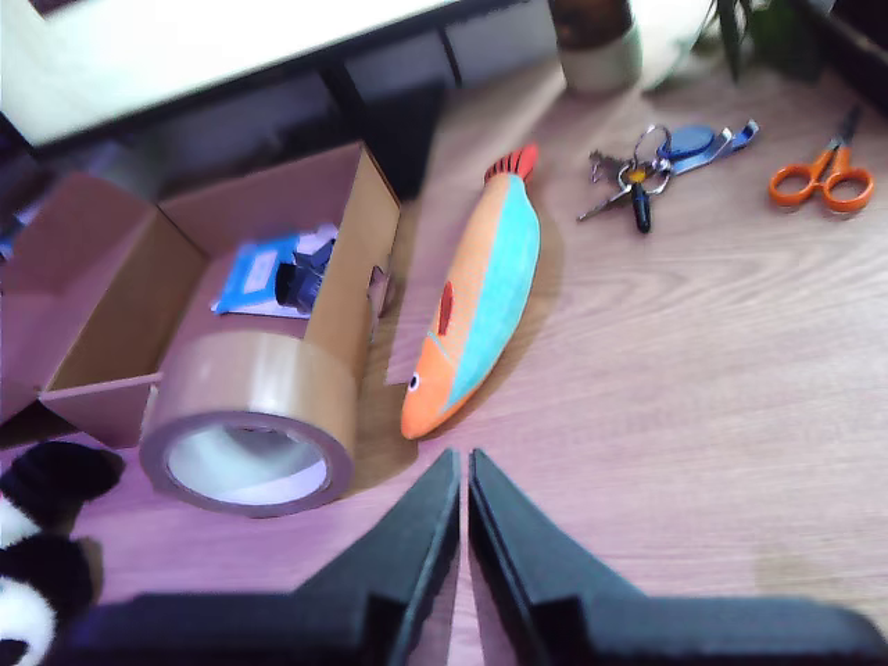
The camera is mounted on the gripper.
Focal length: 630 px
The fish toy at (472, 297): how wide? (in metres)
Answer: Best guess: 0.049 m.
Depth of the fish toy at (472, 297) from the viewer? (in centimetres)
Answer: Estimated at 35.3 cm.
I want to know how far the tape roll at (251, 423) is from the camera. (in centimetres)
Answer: I'd say 30.3 cm.
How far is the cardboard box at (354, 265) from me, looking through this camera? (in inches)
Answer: The depth is 16.8 in.
